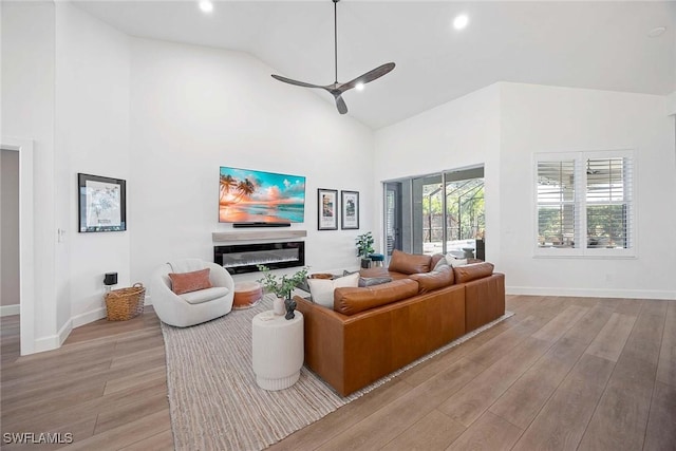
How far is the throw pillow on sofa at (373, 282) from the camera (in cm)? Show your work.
Edges: (358, 281), (391, 280)
Physical span ~ 31.9 cm
Span in the image = sqrt((391 - 358)**2 + (281 - 280)**2) = 33 px
Focal length ~ 260 px
Depth = focal length * physical span / span in the image = 260 * 31.9 / 33 = 251.3 cm
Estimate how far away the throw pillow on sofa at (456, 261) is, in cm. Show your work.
Edges: (444, 257), (467, 264)
Physical span ~ 33.0 cm
Span in the image = sqrt((467 - 444)**2 + (264 - 257)**2) = 24 px
Depth = focal length * physical span / span in the image = 260 * 33.0 / 24 = 357.5 cm
